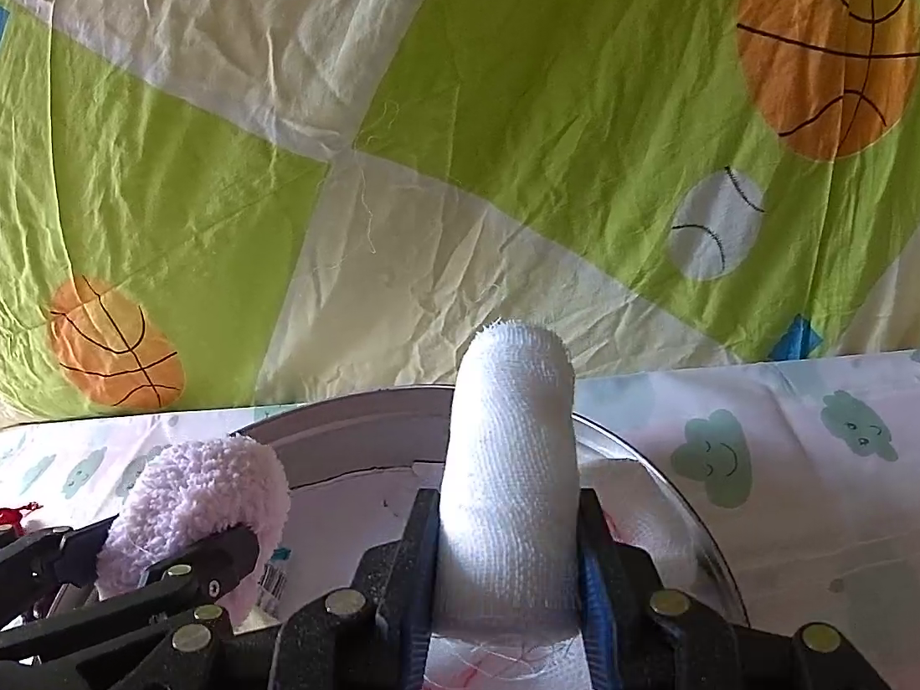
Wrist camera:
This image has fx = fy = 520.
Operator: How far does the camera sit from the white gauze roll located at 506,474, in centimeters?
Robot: Approximately 10 centimeters.
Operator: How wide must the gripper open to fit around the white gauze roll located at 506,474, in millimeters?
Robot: Approximately 29 millimeters.
